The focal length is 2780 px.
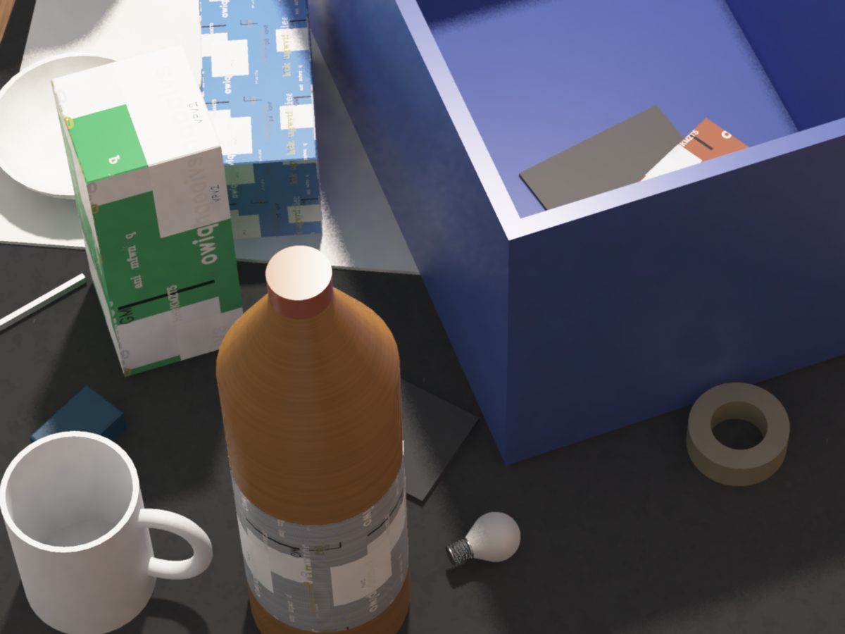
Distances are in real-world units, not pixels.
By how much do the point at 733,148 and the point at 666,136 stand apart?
64mm

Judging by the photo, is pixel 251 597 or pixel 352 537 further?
pixel 251 597

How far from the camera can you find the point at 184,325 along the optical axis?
157.8cm

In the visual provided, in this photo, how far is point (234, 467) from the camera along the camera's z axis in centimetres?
137.2

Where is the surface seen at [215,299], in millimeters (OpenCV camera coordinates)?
(-117, -10, 1568)

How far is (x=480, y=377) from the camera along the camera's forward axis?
155.8 cm

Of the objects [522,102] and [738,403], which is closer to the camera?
[738,403]

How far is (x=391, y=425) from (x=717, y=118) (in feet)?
1.438

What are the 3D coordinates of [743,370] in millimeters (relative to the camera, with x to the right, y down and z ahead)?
(182, 30, 1574)

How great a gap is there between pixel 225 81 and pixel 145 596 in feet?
1.023

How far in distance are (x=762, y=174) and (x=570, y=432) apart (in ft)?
0.719

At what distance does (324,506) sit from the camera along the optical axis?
1.357 m

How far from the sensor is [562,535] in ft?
5.059

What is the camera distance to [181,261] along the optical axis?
5.013 ft

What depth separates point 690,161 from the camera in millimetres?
1626

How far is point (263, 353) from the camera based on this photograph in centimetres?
129.2

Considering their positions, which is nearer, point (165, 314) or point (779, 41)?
point (165, 314)

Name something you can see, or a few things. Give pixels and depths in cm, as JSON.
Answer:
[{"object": "bottle", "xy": [316, 455], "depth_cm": 131.5}]
